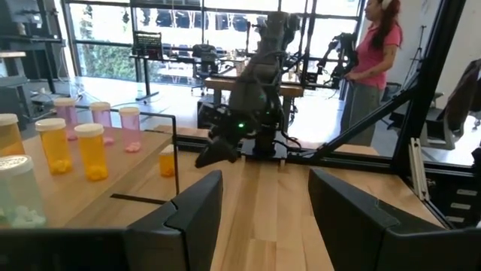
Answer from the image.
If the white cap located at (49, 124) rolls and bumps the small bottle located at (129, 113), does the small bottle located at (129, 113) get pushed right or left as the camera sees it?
Right.
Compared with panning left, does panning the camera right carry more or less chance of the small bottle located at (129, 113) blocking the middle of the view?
Less.
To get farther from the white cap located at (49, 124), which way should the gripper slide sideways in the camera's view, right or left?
Right.
